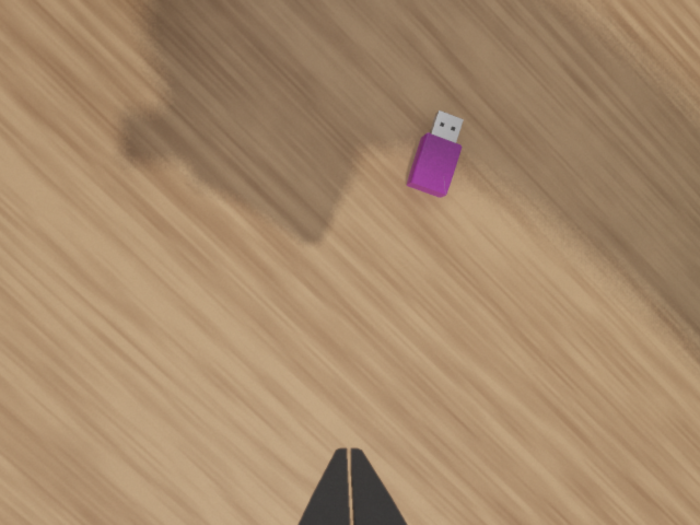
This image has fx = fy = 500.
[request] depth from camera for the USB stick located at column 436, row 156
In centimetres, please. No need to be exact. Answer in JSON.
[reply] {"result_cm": 22}
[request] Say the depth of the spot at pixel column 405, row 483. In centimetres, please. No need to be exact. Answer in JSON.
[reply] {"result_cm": 23}
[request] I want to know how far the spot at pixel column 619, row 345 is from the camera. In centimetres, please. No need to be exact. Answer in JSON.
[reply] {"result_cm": 24}
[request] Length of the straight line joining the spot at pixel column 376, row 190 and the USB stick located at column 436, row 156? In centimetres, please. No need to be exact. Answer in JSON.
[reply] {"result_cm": 3}
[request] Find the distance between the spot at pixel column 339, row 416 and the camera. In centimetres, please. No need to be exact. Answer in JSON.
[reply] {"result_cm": 22}
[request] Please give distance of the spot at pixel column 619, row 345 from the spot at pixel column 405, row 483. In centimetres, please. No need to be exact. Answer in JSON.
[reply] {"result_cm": 12}
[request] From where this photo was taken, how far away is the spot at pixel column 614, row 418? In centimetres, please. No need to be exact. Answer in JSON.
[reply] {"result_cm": 24}
